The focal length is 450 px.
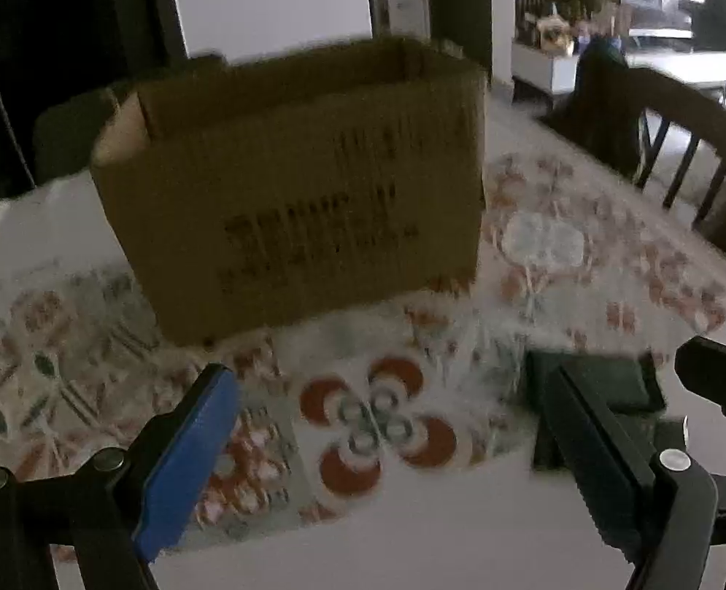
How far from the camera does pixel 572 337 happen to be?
271 mm

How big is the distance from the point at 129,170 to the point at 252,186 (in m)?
0.068

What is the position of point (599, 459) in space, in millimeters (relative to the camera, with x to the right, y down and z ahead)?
(47, 34, 77)

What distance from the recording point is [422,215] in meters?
0.273

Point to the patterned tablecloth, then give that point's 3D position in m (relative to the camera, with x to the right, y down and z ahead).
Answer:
[31, 373], at (-0.278, 0.073, 0.297)

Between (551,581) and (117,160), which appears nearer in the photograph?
(551,581)

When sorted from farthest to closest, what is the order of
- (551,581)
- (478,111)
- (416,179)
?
1. (416,179)
2. (478,111)
3. (551,581)

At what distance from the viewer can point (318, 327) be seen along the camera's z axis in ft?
1.006

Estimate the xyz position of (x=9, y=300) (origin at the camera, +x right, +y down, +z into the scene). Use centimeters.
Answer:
(-37.8, 1.8, 37.1)

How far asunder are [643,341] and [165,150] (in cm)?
31.0

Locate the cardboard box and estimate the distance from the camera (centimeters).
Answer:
(292, 183), 23.6 centimeters

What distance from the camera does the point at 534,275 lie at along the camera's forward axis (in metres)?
0.316

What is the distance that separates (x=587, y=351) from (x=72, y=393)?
1.191 feet

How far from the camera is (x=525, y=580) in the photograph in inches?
6.71

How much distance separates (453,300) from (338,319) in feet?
0.264

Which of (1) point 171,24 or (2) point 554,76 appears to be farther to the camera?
(2) point 554,76

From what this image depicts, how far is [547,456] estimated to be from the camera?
21.3cm

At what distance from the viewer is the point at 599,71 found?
0.549 meters

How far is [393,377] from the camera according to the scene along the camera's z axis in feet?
0.886
